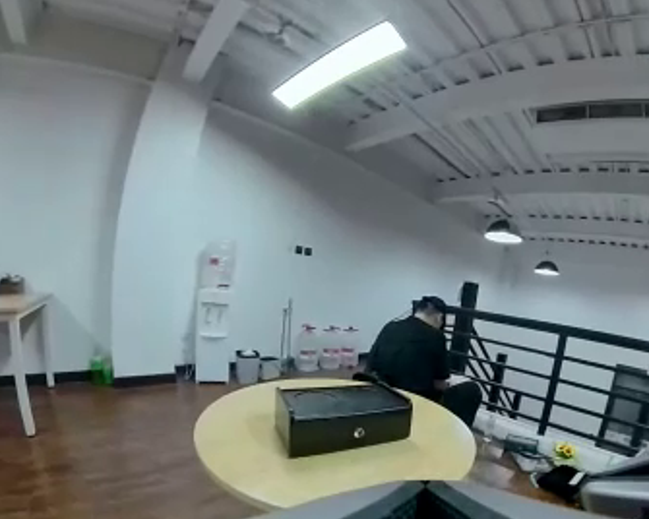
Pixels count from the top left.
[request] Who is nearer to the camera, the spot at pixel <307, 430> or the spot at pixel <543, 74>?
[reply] The spot at pixel <307, 430>, by the look of it.
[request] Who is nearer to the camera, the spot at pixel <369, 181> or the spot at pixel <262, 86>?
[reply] The spot at pixel <262, 86>, by the look of it.
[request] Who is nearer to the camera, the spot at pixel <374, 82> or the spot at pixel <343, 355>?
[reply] The spot at pixel <374, 82>, by the look of it.
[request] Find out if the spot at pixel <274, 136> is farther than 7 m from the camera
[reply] no
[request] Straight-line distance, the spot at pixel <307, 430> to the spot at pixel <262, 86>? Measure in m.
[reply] It's about 3.44 m.
